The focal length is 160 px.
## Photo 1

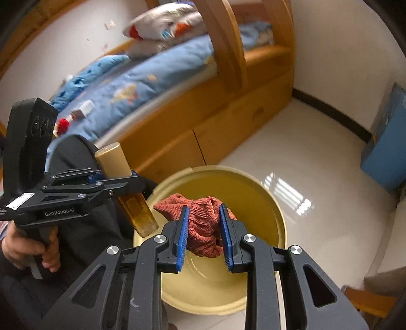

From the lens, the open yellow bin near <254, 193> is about 305 millimeters away.
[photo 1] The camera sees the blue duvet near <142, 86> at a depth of 371 millimeters.
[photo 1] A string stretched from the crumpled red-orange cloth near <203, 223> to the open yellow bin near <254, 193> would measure 219 millimeters.
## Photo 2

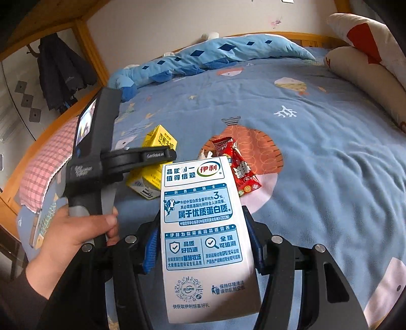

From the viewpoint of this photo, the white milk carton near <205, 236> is 79 millimeters away.
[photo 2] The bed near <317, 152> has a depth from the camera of 180 millimeters.
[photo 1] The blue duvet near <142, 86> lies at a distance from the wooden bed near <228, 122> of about 321 millimeters.
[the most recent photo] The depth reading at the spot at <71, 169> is 90 millimeters.
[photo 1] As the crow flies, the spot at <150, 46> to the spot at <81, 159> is 733 millimeters.
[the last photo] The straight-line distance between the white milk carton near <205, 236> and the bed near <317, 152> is 204 millimeters.
